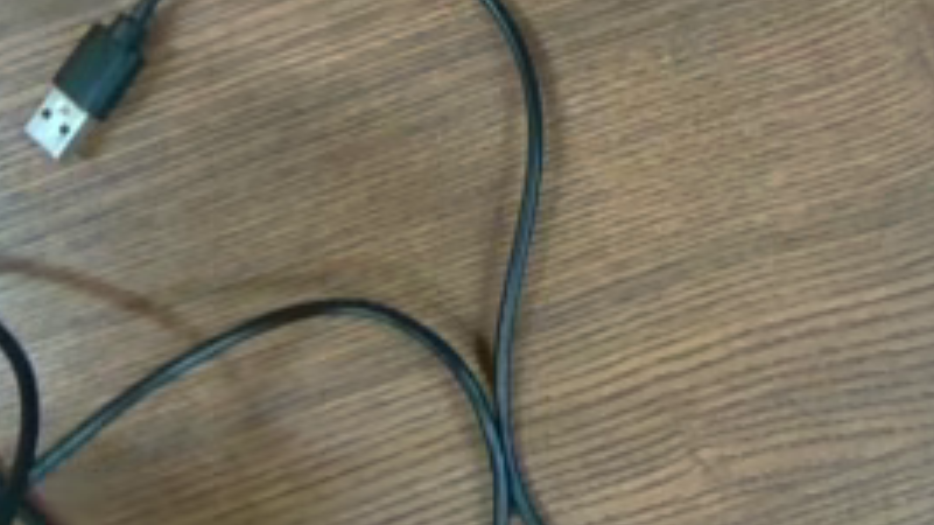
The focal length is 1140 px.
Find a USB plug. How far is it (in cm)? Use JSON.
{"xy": [103, 64], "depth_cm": 24.5}
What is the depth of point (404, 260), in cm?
25.1
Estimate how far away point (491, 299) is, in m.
0.25
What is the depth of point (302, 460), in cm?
25.0
